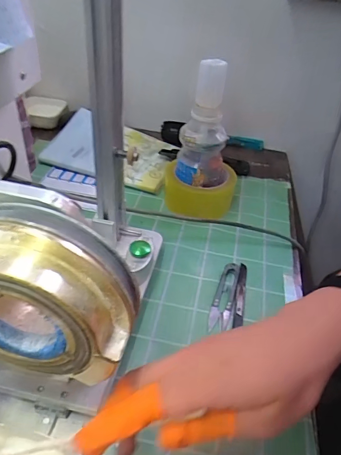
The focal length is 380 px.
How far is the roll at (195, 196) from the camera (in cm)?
55.7
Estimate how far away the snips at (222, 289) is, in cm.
43.9
